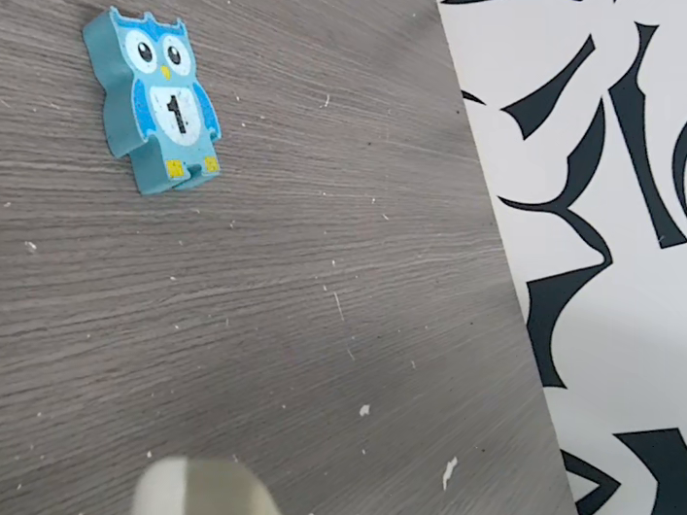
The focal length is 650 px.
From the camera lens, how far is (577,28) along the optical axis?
0.750 m

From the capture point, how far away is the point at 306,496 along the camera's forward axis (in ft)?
1.030

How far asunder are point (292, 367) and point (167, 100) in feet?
0.457

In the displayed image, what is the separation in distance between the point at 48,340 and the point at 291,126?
8.63 inches

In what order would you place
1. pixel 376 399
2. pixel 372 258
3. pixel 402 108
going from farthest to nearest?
pixel 402 108
pixel 372 258
pixel 376 399

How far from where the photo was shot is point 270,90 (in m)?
0.380

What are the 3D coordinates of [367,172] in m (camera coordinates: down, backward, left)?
(-0.057, -0.473, -0.013)

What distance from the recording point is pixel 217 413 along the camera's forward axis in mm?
272

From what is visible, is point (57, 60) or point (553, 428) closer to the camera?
point (57, 60)

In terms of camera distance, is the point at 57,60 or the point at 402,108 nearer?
the point at 57,60

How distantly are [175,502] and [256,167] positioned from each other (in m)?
0.289

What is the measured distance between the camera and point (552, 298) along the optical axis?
0.769 meters

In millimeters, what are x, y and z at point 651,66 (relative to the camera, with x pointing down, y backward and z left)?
(-180, -723, -299)

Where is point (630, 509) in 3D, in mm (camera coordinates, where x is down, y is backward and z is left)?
(244, -744, -286)

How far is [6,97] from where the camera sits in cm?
21.2

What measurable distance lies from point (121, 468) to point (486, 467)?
36.1 cm

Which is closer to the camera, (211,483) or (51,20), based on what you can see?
(211,483)

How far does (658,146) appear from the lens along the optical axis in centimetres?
72.2

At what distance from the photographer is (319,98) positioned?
43.3 cm

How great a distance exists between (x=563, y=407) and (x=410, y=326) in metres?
0.369

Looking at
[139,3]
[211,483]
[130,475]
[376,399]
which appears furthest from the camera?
[376,399]

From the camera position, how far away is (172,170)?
0.256 meters

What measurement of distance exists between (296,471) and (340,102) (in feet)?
0.816
